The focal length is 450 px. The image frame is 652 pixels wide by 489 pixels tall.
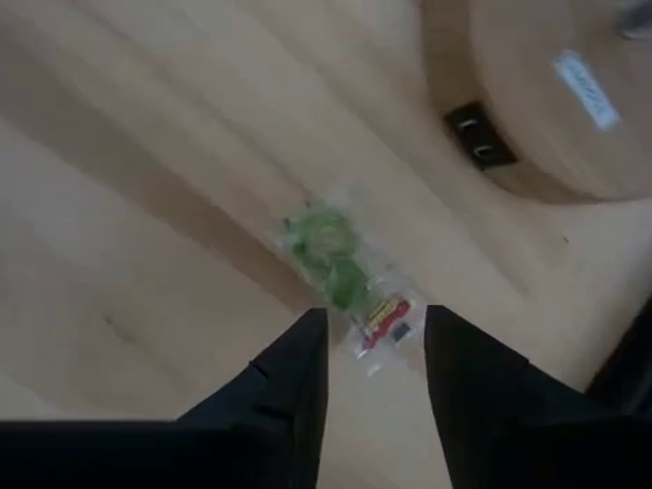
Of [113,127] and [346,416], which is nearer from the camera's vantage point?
[113,127]

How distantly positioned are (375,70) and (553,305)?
5.34 inches

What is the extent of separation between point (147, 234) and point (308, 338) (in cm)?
10.4

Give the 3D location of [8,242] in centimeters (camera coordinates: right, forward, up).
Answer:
(-11.1, 15.4, 0.1)

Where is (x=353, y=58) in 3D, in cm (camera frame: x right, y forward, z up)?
(1.1, 18.1, 7.6)

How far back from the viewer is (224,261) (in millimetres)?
172

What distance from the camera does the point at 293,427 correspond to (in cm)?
6.2

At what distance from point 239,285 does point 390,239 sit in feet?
0.214

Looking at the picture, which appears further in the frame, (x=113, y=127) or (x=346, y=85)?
(x=346, y=85)

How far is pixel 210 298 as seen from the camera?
172mm

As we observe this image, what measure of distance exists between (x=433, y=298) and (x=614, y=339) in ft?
0.335

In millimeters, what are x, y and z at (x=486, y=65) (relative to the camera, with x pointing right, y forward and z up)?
(58, 162, 65)

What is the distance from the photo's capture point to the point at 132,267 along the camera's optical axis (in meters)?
0.164

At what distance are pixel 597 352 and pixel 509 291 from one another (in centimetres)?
6.0

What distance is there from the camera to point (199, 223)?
169 mm

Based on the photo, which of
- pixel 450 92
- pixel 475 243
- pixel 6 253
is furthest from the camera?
pixel 475 243

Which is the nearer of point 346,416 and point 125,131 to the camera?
point 125,131

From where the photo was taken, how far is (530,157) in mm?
167

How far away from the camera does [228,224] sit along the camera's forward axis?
172mm

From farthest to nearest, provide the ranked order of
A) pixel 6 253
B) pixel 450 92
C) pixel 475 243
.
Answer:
pixel 475 243 → pixel 450 92 → pixel 6 253

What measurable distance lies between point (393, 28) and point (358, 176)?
0.063 m

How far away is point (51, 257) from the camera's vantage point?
6.21 inches

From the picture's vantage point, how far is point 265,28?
0.565 feet
